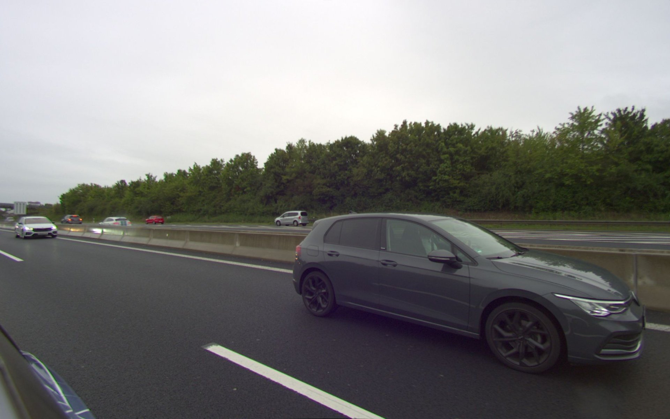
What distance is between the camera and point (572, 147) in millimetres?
36514

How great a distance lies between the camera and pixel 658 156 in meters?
31.4

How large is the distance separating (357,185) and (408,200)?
730cm

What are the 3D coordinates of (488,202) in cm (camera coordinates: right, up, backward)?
(1717, 59, -3774)

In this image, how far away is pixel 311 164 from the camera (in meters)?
54.3

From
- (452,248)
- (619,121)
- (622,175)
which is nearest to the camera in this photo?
(452,248)

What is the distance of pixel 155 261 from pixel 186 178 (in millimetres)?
72319

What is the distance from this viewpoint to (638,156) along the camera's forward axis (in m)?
33.3

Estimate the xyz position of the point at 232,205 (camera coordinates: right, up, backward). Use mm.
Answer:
(-16782, 471, -59952)

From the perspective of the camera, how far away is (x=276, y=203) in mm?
58936

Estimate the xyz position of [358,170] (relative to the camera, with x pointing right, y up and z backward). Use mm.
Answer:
(3813, 4877, -45916)

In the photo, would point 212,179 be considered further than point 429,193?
Yes

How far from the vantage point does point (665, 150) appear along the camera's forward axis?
3058 cm

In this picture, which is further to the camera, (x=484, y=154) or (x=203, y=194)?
(x=203, y=194)

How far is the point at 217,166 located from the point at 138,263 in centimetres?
6164

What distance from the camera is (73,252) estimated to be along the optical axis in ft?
47.7

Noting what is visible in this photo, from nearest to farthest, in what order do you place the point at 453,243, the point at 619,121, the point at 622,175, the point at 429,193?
the point at 453,243 → the point at 622,175 → the point at 619,121 → the point at 429,193

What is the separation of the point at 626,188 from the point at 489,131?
590 inches

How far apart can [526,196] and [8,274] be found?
39193 mm

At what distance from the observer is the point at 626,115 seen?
3503 cm

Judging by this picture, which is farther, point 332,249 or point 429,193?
point 429,193

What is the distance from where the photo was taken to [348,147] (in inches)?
1978

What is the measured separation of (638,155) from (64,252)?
44995 mm
